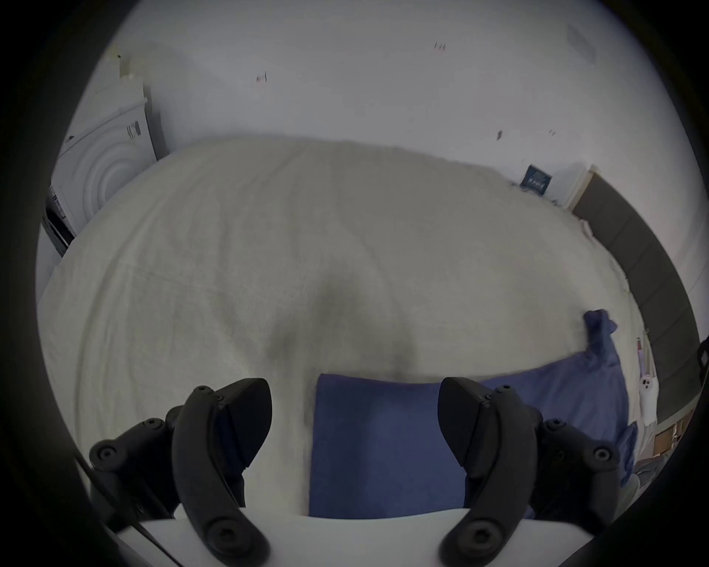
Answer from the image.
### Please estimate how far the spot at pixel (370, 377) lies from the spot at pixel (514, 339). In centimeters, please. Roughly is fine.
Just about 19 cm.

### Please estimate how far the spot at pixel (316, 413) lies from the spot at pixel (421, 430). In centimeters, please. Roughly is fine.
Just about 9 cm.

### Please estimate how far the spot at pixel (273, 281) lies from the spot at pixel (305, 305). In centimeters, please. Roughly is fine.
Just about 5 cm.

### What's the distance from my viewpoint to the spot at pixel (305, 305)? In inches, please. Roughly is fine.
That's 8 in.

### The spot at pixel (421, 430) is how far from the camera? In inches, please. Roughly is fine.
The camera is 6 in from the spot at pixel (421, 430).

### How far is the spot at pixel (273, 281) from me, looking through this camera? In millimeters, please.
I'd say 222 mm.

